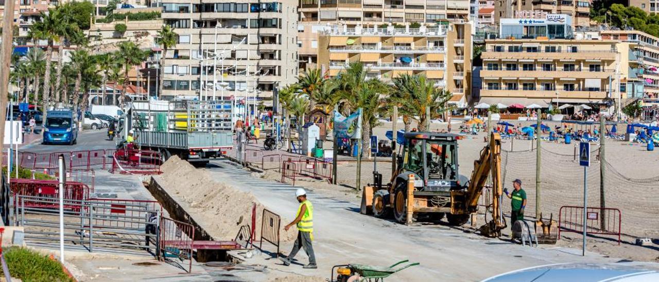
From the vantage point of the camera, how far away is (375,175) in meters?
27.4

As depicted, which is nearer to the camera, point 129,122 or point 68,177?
point 68,177

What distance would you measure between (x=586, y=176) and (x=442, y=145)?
4687 millimetres

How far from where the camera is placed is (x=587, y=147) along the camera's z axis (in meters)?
21.0

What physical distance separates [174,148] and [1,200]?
22.1 metres

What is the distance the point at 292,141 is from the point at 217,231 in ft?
129

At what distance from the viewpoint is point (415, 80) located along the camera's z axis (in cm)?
5206

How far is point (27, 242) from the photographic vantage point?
18.3m

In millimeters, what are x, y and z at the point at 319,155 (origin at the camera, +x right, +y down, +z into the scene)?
(-540, 762, 50188)

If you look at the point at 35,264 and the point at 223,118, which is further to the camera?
the point at 223,118

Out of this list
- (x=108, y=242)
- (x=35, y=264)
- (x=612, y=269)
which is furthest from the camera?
(x=108, y=242)

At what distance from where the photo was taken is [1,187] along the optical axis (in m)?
20.1

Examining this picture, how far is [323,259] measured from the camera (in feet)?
62.7

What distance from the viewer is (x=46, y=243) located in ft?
61.6

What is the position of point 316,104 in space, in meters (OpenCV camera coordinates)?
(-0.97, -2.68, 68.81)

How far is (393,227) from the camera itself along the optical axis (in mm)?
24219

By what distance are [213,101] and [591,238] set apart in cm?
2383

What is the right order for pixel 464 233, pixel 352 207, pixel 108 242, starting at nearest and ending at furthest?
pixel 108 242 < pixel 464 233 < pixel 352 207

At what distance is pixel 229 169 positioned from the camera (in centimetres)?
4375

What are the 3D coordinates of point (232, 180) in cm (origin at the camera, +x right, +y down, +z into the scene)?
(-387, 159, 3719)

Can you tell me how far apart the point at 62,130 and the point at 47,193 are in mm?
35018

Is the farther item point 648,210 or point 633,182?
point 633,182

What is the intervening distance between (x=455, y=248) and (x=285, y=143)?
147 feet
